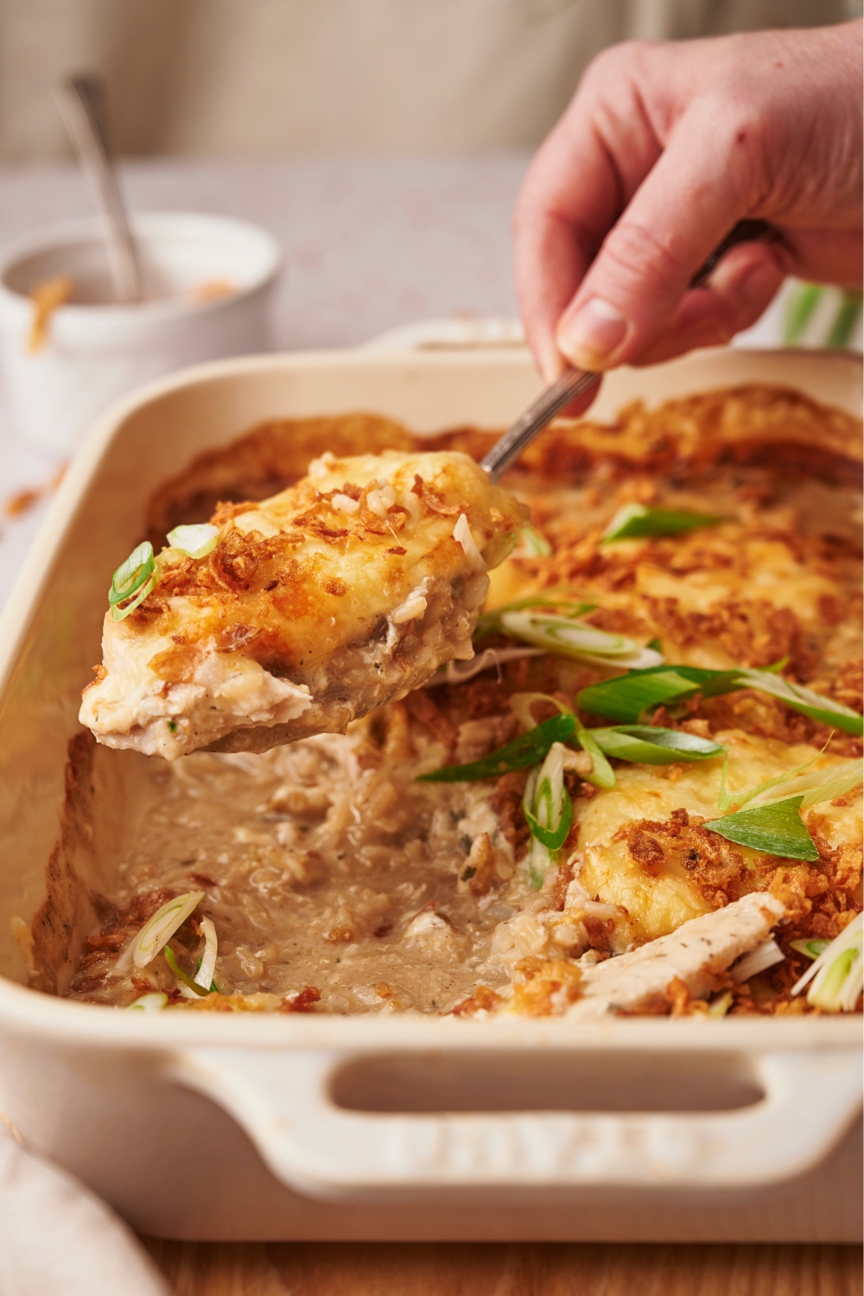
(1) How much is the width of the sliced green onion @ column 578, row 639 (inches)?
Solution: My estimate is 0.3 in.
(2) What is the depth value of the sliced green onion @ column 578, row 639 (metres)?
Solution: Close to 0.451 m.
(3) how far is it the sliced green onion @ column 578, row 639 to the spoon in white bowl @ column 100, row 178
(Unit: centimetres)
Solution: roughly 26.7 cm
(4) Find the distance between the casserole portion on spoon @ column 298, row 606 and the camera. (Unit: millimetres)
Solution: Maybe 386 mm.
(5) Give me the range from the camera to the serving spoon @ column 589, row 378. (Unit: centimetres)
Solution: Depth: 49.2 cm.
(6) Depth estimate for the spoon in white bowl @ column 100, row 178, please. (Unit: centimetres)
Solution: Around 61.6 cm.
